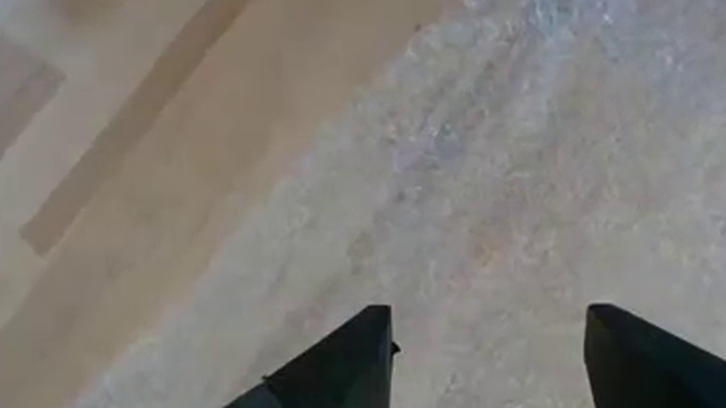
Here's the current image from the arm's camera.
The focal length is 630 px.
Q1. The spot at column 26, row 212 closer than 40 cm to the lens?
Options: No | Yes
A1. Yes

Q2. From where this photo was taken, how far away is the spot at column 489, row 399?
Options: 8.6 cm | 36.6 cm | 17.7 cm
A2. 17.7 cm

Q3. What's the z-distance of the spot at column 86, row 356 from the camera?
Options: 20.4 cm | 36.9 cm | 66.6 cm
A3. 20.4 cm

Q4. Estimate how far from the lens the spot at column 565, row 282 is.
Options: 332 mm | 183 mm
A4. 183 mm

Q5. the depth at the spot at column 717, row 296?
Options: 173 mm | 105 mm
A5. 173 mm

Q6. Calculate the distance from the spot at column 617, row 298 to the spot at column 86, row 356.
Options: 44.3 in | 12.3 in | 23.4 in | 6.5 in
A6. 6.5 in

